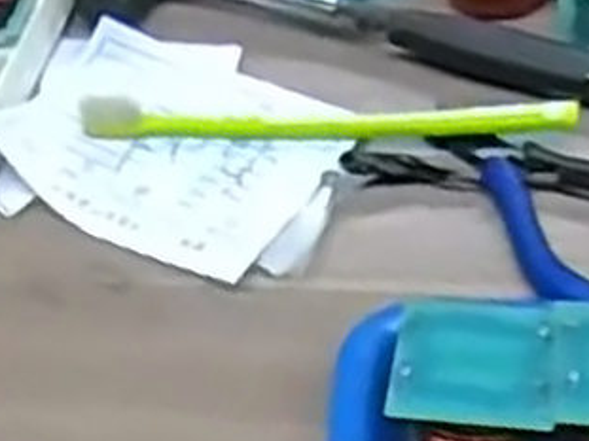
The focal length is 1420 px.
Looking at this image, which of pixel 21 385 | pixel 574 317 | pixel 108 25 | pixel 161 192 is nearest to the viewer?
pixel 574 317

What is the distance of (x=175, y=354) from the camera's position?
1.603 ft

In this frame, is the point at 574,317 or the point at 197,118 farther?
the point at 197,118

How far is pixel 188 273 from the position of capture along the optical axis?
0.508 meters

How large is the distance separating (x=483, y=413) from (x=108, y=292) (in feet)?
0.544

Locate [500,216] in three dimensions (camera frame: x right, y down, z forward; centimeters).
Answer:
(7.5, -0.1, 51.5)

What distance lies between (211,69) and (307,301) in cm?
13.2

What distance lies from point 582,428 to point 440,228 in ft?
0.470

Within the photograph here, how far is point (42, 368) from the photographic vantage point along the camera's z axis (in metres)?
0.491

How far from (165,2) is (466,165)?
16.8 cm

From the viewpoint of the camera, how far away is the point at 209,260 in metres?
0.511

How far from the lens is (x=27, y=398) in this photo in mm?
481

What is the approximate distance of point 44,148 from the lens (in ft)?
1.818

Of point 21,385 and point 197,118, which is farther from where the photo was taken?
point 197,118

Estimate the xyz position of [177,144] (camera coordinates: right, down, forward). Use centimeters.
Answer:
(-4.6, -2.9, 55.6)

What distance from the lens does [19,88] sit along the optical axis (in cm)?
57.4

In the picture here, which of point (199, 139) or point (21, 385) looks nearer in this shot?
point (21, 385)

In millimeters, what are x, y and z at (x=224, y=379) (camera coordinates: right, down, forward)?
(-24, 54, 481)

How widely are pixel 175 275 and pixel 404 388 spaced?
132 millimetres

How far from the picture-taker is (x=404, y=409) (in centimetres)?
40.0

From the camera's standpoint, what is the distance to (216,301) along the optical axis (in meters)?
0.498

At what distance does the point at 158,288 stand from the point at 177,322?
0.049 ft

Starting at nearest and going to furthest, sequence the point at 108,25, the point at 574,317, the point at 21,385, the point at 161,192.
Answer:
the point at 574,317
the point at 21,385
the point at 161,192
the point at 108,25
